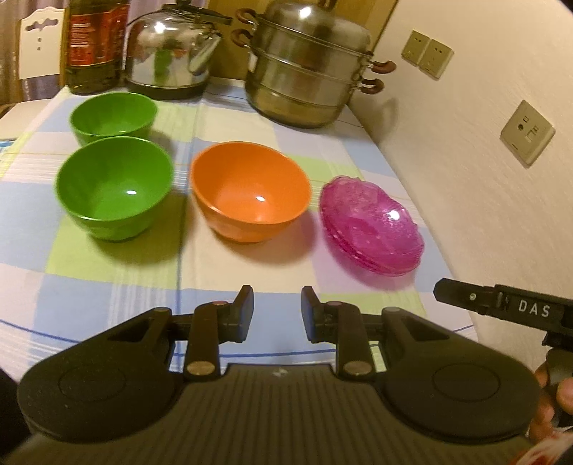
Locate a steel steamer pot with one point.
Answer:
(308, 67)

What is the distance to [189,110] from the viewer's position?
516 mm

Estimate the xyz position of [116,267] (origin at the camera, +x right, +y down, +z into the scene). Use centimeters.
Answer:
(-19.9, 4.2, 26.7)

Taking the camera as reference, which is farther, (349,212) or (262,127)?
(262,127)

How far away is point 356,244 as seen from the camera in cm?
39.3

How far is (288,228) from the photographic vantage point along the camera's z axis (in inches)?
15.20

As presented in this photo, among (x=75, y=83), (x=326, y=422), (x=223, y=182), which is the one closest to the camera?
(x=326, y=422)

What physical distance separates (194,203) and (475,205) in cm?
48.3

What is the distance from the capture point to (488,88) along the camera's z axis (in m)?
0.344

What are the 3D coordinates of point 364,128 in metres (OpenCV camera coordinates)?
(0.236, -0.311, 0.740)

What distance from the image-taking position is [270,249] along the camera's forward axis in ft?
1.160

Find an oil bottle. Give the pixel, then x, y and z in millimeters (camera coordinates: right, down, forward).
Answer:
(94, 42), at (-417, -414, 357)

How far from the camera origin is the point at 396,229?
423 mm

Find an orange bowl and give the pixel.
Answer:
(251, 193)

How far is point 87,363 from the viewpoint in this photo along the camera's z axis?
50mm

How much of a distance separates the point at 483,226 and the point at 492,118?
201 mm

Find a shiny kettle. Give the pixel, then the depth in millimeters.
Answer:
(168, 53), 441 millimeters

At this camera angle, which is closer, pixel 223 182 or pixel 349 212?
pixel 223 182

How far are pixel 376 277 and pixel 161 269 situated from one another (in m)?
0.296

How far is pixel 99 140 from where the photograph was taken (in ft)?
0.899

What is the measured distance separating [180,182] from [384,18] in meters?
0.759
